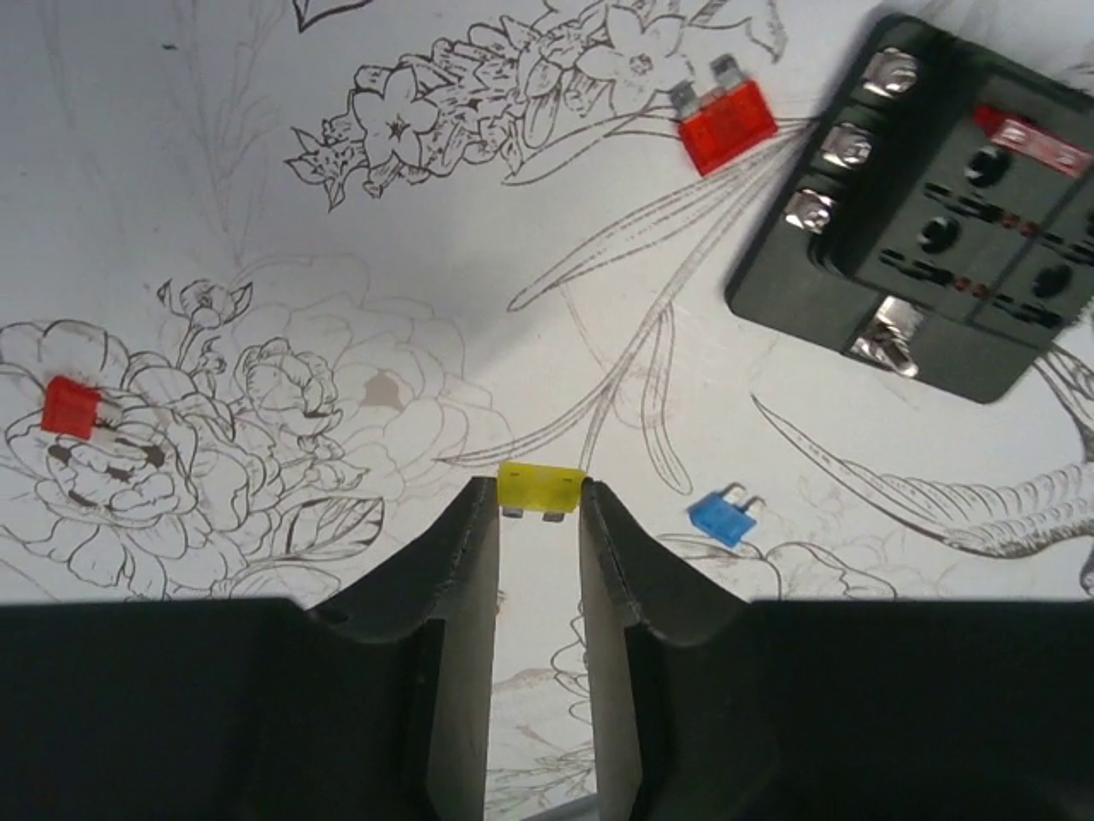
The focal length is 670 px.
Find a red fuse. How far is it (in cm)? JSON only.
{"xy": [730, 120], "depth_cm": 14.4}
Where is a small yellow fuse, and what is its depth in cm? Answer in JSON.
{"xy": [544, 488], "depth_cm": 14.4}
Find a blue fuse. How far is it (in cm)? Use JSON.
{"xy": [720, 513], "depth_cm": 21.3}
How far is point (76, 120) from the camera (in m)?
0.147
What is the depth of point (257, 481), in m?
0.209
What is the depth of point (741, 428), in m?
0.195
